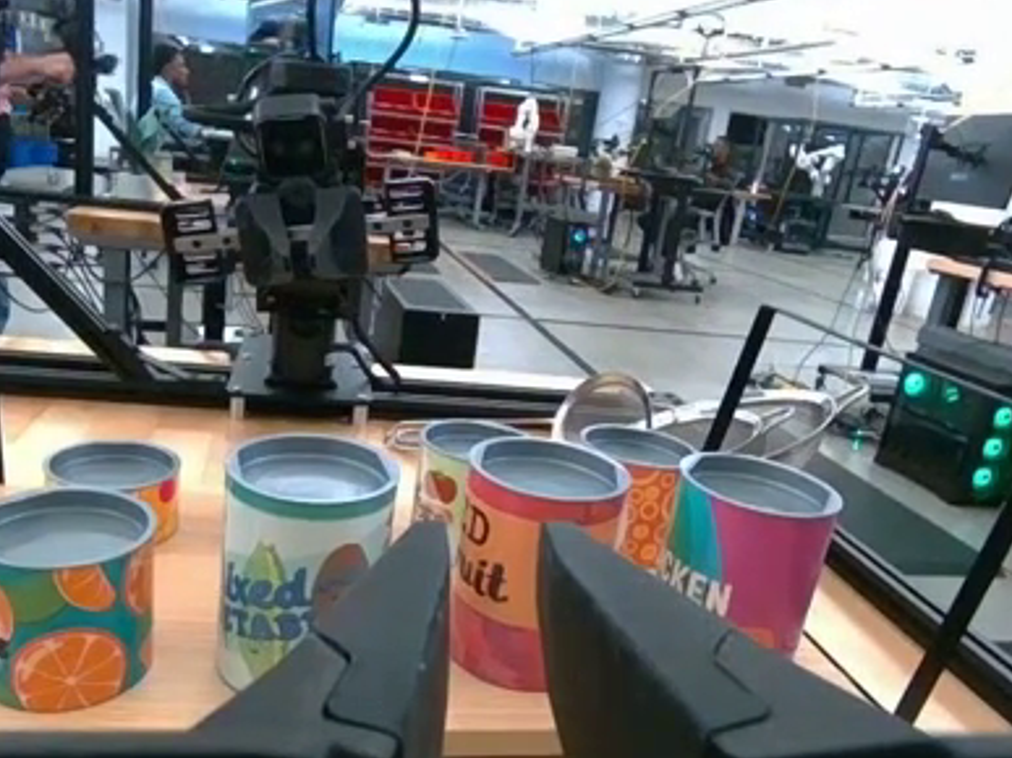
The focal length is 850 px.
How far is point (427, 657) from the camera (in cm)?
7.4
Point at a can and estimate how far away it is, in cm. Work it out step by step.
Pixel: (542, 482)
Endpoints: (517, 689), (554, 444)
Span in the image = sqrt((554 - 517)**2 + (689 - 444)**2) = 248 px
Real span ~ 10.3 cm
Distance = focal length * real span / span in the image = 850 * 10.3 / 248 = 35.3 cm
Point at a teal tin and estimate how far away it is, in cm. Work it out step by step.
Pixel: (61, 537)
Endpoints: (58, 490), (58, 712)
Span in the image = 712 - 490 = 222 px
Real span ~ 8.1 cm
Distance = focal length * real span / span in the image = 850 * 8.1 / 222 = 31.0 cm
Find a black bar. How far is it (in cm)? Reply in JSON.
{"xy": [932, 652], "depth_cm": 33.4}
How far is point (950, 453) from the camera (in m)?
3.166
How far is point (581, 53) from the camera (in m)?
4.283
